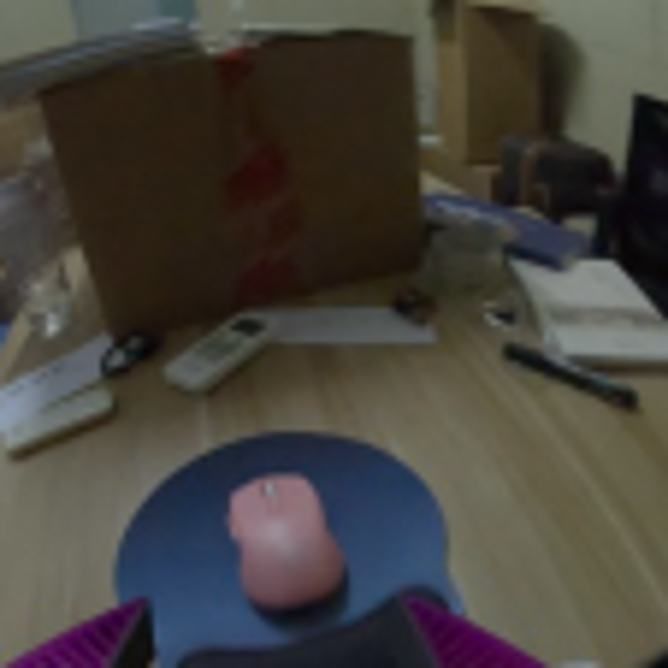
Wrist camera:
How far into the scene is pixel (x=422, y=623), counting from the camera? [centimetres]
12.8
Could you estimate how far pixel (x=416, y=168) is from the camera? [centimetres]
61.9
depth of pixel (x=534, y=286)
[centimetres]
59.4
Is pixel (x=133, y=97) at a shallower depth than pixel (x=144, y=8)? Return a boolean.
True
